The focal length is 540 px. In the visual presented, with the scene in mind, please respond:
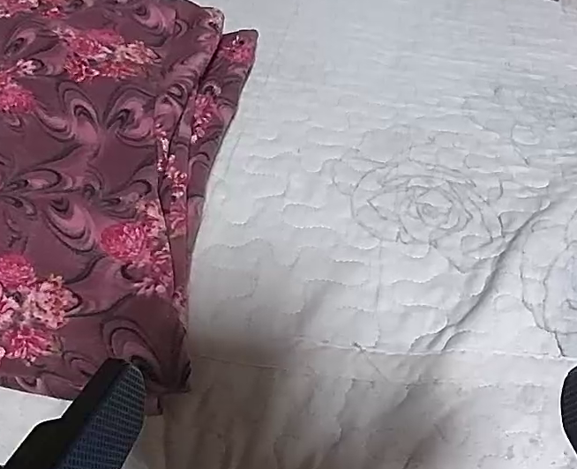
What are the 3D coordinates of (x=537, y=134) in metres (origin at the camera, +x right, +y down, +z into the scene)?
(0.161, -0.065, 0.323)

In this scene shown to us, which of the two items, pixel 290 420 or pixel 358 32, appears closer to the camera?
pixel 290 420

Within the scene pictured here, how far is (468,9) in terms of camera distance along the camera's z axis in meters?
0.44

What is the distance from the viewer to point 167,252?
246mm

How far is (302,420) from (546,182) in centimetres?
19.6

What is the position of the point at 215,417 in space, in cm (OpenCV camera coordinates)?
(-3.4, 8.2, 23.3)

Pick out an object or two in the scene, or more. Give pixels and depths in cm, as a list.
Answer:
- bedspread (471, 182): 29.5 cm

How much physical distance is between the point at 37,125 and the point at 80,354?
0.427 ft

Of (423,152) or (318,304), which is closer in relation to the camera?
(318,304)

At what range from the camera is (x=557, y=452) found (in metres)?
0.21

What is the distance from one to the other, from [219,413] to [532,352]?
146 mm

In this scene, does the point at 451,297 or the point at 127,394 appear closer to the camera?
the point at 127,394

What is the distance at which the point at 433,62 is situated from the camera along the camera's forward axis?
376mm

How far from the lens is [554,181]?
29.5 centimetres

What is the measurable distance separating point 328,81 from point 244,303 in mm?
174

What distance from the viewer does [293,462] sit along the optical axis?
0.22 metres

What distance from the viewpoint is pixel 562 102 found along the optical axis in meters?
0.35

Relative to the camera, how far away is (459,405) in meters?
0.22
